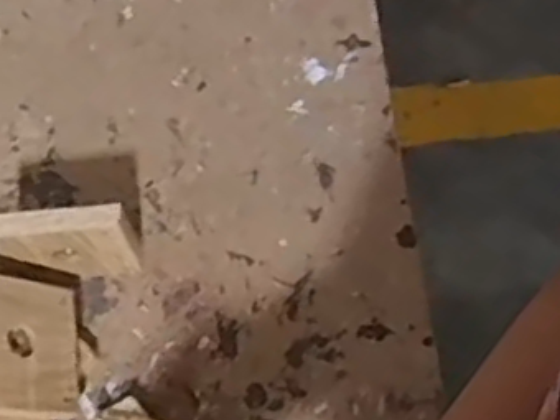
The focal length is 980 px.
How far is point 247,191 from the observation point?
689 millimetres

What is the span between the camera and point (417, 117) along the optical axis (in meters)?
1.697

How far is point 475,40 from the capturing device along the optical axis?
186.7 centimetres

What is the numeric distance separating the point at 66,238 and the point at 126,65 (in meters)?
0.186

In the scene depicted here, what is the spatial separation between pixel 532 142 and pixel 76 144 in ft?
3.487

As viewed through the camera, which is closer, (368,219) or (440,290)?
(368,219)

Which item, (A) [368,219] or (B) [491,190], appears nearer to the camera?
(A) [368,219]

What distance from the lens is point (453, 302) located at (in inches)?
58.31

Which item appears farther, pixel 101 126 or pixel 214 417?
pixel 101 126

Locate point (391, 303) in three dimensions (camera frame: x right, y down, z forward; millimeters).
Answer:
(74, 63, 653)

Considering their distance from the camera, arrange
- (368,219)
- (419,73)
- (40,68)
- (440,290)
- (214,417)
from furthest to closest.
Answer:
(419,73) > (440,290) > (40,68) > (368,219) > (214,417)

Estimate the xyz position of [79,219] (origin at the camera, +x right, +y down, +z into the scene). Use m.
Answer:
(-0.123, 0.006, 0.598)

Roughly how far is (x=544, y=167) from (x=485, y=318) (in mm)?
289

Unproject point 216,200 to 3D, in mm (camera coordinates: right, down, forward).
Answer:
(-45, -7, 688)

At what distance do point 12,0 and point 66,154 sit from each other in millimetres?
144

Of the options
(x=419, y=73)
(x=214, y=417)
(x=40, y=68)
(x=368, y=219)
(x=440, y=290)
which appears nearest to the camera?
(x=214, y=417)

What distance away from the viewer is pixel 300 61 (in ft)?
2.429

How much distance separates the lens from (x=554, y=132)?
1.642 metres

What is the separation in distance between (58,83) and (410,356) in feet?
1.098

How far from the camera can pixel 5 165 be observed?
27.87 inches

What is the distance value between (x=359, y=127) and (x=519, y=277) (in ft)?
2.969

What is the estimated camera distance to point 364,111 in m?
0.717

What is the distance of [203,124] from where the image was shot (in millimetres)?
718
